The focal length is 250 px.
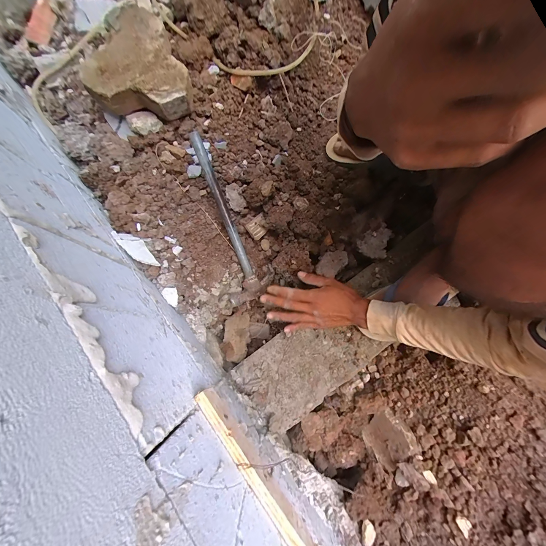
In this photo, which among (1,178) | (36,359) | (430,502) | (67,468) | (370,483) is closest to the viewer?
(67,468)

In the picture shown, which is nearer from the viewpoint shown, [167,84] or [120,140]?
[167,84]

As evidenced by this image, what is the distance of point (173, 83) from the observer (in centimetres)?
47.4

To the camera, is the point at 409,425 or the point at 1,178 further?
the point at 409,425

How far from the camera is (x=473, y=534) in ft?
1.248

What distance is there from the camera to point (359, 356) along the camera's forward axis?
510 millimetres

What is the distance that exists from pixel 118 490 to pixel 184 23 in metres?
0.850

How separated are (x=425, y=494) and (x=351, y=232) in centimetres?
47.6

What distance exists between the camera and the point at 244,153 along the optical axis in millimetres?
547

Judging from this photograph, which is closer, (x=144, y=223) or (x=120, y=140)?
(x=144, y=223)

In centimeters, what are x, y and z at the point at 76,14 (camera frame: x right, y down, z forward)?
(-52.2, -68.7, 64.0)

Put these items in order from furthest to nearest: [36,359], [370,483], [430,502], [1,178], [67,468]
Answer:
1. [370,483]
2. [430,502]
3. [1,178]
4. [36,359]
5. [67,468]

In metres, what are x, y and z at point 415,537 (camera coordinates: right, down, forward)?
(0.228, 0.423, 0.410)

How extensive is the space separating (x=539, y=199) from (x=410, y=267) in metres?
0.468

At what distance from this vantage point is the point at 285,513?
0.264 metres

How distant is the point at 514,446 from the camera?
0.401m

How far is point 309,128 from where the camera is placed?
2.076 feet

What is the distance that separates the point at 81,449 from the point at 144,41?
654 mm

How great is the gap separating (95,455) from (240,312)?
17.36 inches

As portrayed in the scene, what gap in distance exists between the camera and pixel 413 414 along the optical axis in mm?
469

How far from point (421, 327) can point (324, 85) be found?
0.654 m

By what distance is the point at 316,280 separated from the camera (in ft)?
1.548

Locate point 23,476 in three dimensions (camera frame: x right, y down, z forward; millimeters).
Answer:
(-100, 81, 101)
